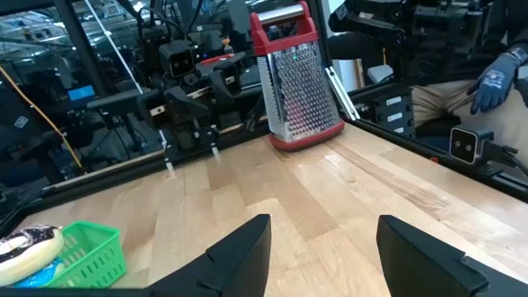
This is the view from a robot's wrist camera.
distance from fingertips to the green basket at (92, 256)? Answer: 34.1 centimeters
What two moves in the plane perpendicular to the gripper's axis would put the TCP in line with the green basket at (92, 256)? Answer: left by 23.8 centimeters; down by 14.8 centimeters
